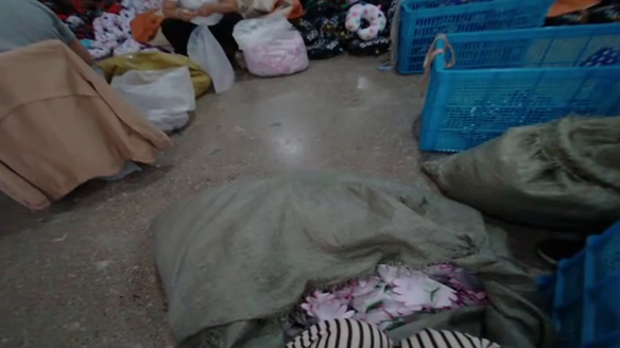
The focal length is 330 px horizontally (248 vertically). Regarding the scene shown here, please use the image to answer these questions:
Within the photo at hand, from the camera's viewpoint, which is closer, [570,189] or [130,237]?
[570,189]

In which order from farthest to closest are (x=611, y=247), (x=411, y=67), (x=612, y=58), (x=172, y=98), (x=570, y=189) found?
(x=411, y=67) → (x=172, y=98) → (x=612, y=58) → (x=570, y=189) → (x=611, y=247)

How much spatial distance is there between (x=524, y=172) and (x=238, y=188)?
71.8cm

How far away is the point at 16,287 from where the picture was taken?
2.964ft

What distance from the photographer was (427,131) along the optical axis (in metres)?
1.339

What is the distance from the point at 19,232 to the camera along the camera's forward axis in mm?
1128

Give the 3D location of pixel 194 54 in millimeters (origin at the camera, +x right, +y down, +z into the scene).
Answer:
(-663, -887, 1938)

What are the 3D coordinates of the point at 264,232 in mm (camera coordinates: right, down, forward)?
(-103, 176, 712)

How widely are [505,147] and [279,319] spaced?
2.659 ft

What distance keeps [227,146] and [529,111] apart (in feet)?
3.894

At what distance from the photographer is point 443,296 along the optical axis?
0.663 m

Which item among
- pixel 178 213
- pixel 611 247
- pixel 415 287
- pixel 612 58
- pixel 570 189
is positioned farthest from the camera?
pixel 612 58

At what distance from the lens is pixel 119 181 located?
1.346 metres

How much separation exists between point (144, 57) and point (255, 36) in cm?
66.9

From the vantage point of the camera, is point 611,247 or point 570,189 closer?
point 611,247

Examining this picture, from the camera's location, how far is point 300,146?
1511mm

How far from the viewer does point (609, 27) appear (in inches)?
49.84

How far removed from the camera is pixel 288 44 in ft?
7.065

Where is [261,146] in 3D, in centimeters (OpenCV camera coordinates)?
(-23.1, -16.1, 154.2)

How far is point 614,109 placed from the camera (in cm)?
106.0

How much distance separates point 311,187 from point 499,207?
54.5cm

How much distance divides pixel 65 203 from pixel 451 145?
158.7 cm
